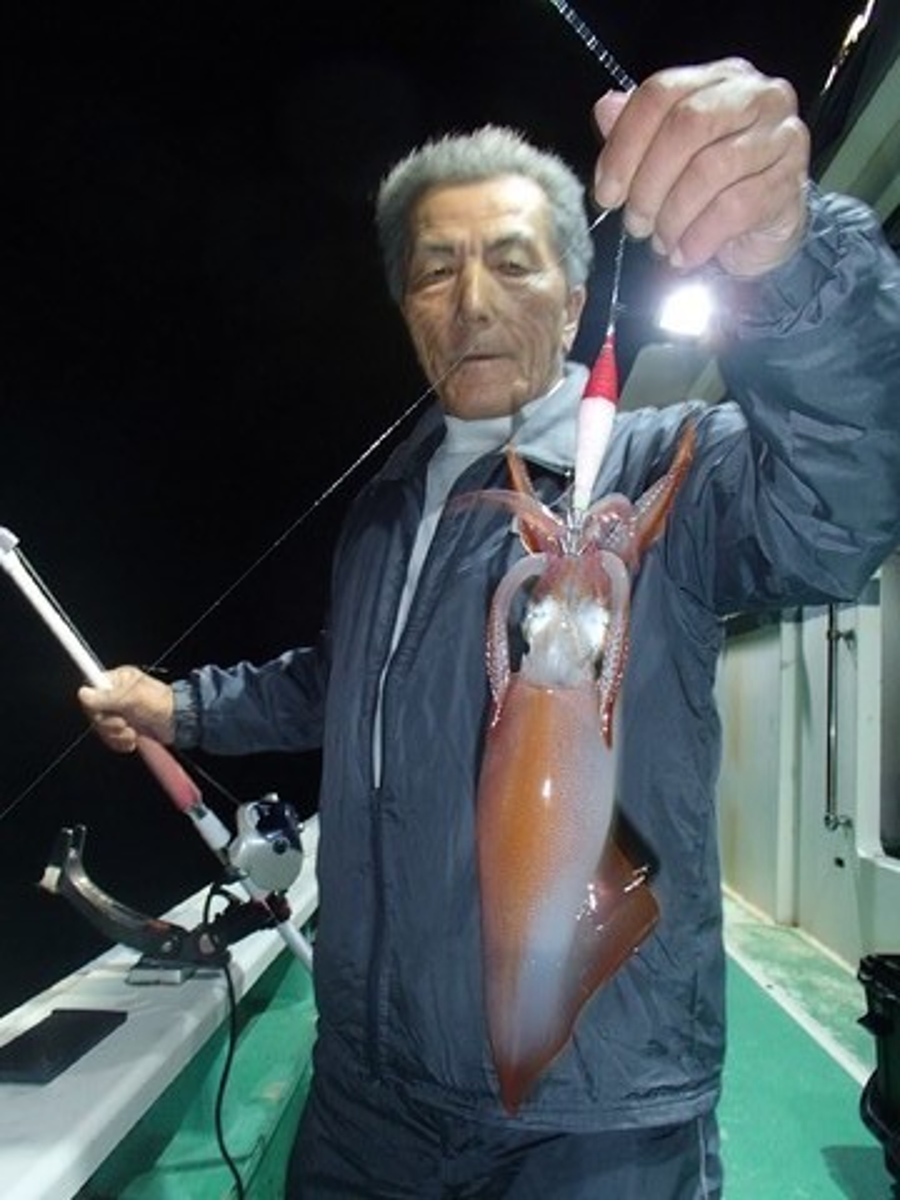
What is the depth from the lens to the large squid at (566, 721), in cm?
47.5
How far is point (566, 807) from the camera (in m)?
0.432
